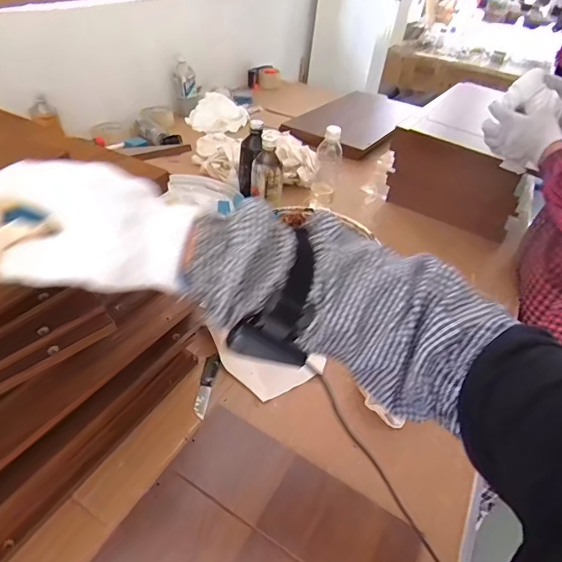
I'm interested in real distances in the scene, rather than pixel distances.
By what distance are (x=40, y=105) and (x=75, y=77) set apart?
1.033 ft

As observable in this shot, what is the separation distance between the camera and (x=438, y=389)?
27.9 cm

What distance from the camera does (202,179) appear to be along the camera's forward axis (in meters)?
1.020

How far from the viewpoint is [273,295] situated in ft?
0.995

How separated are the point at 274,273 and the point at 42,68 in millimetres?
1332

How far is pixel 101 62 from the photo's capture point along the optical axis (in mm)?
1293

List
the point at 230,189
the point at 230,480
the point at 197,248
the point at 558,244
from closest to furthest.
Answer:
the point at 197,248 < the point at 230,480 < the point at 558,244 < the point at 230,189

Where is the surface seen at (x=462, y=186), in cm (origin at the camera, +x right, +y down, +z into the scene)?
(42.9, -22.3, 94.4)

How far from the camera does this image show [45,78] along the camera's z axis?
1233 millimetres

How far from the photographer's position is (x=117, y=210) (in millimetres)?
275

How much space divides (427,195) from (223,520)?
0.866 meters

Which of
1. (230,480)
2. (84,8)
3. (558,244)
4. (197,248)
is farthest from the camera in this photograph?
(84,8)

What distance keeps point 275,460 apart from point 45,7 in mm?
1365

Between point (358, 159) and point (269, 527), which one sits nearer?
point (269, 527)

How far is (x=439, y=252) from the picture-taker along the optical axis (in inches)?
42.51

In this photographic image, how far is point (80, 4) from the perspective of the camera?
119.7cm

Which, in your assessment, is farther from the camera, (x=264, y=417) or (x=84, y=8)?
(x=84, y=8)

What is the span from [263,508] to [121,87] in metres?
1.388

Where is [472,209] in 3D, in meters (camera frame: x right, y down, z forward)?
(0.466, -0.173, 0.972)

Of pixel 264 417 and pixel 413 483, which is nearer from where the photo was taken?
pixel 413 483

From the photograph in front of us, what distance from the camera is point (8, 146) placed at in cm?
41.8

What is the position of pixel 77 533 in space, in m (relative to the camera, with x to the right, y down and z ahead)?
(-0.229, 0.284, 0.450)

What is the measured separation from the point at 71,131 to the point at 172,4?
0.562 meters
